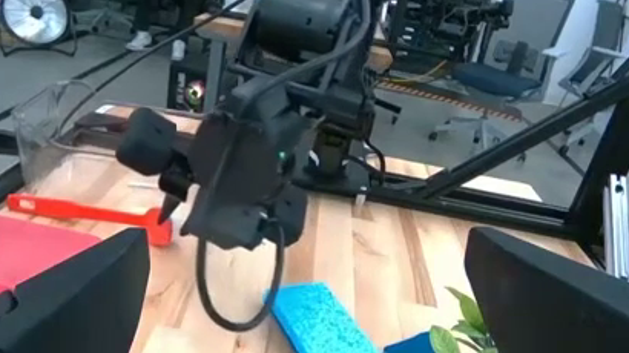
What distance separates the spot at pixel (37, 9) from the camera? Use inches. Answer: 130.2 in
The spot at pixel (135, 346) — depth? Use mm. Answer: 388 mm
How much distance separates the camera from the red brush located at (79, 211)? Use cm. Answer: 52.2 cm
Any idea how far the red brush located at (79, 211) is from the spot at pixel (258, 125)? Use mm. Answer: 295 mm
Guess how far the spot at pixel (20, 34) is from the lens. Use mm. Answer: 3311 mm
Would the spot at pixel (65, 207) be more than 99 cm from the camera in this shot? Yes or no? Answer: no
